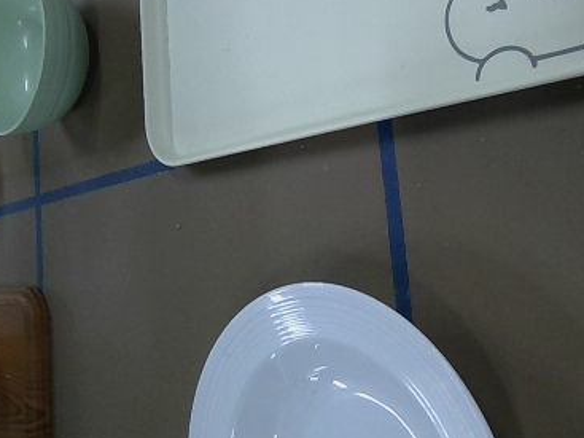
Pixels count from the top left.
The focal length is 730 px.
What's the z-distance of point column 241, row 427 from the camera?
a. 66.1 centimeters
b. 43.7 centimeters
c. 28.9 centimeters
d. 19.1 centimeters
b. 43.7 centimeters
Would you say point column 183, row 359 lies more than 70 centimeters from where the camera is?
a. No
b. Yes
a. No
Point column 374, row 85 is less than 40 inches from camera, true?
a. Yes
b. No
a. Yes
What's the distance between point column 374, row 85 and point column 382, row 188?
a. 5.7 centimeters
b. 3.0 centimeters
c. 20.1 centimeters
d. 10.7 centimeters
a. 5.7 centimeters
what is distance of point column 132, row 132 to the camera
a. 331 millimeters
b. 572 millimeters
b. 572 millimeters
